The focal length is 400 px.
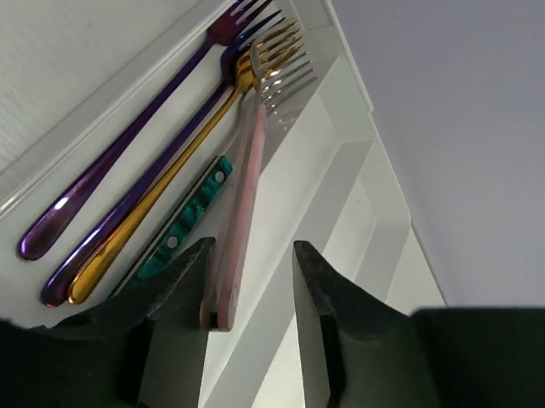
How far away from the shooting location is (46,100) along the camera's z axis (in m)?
0.163

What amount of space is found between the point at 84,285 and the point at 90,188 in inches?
1.65

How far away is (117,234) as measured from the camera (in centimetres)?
18.0

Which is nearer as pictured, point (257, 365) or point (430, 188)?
point (257, 365)

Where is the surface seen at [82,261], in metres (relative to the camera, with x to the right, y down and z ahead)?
(-0.082, 0.025, 0.170)

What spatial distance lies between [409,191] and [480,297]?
23.0 centimetres

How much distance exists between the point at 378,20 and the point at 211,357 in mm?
306

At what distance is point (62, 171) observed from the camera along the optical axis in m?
0.167

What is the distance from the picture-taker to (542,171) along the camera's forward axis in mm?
389

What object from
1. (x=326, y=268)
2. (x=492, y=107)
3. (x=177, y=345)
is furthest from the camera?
(x=492, y=107)

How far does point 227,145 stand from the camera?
242mm

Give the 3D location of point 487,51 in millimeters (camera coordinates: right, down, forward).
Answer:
(178, -127, 328)

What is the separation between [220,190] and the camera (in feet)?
0.737

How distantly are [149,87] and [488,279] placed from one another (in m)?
0.526

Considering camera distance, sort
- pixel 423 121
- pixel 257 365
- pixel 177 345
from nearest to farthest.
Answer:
pixel 177 345 < pixel 257 365 < pixel 423 121

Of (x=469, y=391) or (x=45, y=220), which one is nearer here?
(x=469, y=391)

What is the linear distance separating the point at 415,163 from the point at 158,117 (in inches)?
13.03

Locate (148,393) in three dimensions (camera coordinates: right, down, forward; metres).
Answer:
(-0.022, 0.033, 0.069)

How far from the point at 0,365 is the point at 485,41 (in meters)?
0.379

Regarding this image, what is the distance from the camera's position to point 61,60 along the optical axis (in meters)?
0.170

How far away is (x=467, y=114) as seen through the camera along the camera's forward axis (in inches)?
14.89

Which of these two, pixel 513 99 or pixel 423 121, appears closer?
pixel 513 99

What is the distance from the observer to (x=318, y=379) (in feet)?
0.250
